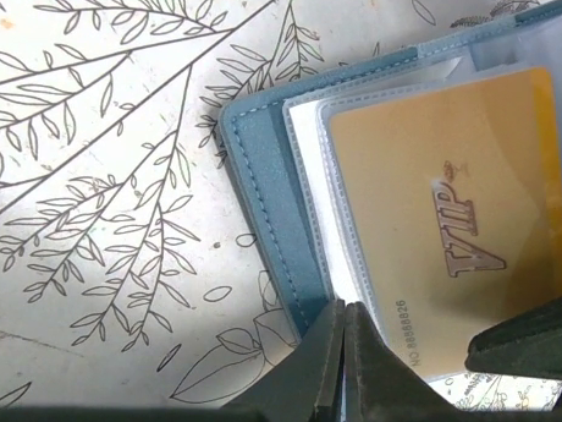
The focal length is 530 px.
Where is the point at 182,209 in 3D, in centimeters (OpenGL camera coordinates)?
(-2.3, 0.0, -12.9)

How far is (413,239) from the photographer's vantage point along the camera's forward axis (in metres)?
0.137

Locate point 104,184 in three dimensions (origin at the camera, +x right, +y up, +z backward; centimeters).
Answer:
(-3.7, 0.6, -12.0)

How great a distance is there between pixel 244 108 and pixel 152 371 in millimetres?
66

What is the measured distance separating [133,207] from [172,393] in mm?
45

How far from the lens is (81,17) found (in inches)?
4.66

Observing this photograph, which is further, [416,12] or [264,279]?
[416,12]

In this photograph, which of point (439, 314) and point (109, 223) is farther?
point (439, 314)

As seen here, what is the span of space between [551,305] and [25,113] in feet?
0.407

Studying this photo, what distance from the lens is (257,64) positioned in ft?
0.460

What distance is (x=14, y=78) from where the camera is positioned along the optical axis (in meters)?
0.112

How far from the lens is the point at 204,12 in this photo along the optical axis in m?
0.133

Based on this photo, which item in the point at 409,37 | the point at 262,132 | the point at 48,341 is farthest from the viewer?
the point at 409,37

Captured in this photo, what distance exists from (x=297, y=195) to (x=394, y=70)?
0.143 feet

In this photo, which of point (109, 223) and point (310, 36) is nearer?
point (109, 223)

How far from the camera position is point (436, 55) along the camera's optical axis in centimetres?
14.7

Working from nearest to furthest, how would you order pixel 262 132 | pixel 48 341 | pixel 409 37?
1. pixel 48 341
2. pixel 262 132
3. pixel 409 37

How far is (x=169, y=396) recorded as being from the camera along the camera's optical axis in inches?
4.97

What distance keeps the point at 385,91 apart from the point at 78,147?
74 millimetres

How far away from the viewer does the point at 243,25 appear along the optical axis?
0.139m

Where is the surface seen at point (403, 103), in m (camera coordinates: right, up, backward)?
(0.030, 0.026, -0.127)

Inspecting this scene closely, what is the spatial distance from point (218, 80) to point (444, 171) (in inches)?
2.37

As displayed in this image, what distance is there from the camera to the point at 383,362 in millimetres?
94
